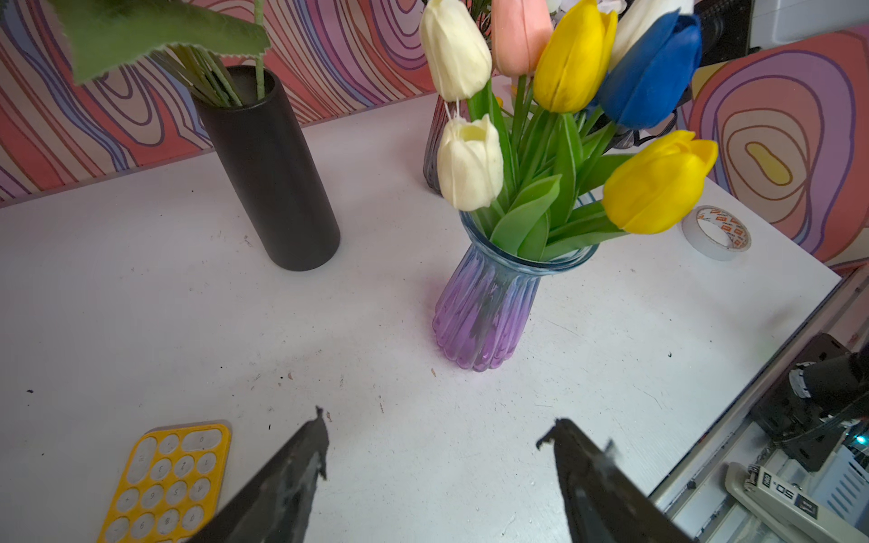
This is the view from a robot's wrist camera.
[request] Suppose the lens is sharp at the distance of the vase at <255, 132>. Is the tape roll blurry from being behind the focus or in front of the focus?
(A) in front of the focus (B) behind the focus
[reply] (B)
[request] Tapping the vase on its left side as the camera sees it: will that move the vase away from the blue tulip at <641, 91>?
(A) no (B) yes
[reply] (A)
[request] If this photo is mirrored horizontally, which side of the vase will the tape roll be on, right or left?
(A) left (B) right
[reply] (A)
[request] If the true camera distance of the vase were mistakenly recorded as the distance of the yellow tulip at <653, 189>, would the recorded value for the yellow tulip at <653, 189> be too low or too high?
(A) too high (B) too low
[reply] (A)
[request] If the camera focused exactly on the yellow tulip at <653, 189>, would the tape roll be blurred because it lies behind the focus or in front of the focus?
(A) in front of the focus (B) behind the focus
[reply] (B)
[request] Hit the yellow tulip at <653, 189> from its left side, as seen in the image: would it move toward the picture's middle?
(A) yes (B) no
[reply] (B)
